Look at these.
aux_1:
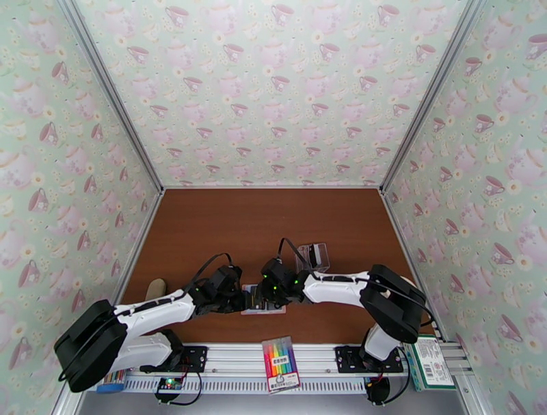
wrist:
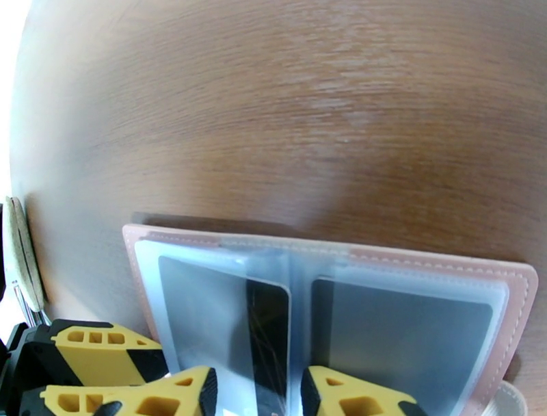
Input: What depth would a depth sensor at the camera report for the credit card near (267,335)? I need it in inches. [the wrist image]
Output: 3.2 in.
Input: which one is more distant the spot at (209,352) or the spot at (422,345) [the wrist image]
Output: The spot at (209,352).
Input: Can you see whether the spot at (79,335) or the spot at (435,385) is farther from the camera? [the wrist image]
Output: The spot at (79,335).
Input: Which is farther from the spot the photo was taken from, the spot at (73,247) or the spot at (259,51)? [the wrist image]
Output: The spot at (73,247).
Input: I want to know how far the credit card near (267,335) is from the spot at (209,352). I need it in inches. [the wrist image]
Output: 1.2 in.
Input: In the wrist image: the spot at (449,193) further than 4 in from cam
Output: Nope.
